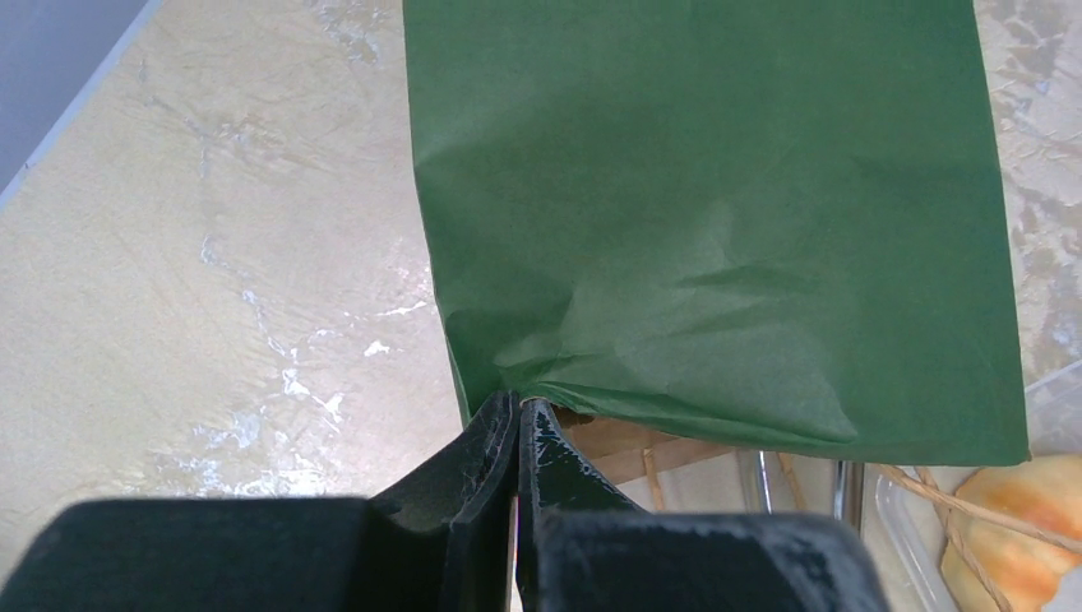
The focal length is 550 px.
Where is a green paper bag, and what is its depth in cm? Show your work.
Location: (708, 166)
Opposite edges: (426, 232), (1006, 232)
Apparent size = 1006 - 426 = 580 px
Physical size: about 21.9 cm
Depth = focal length * physical size / apparent size = 550 * 21.9 / 580 = 20.8 cm
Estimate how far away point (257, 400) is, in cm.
29.7
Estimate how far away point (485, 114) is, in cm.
19.2
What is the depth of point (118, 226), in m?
0.302
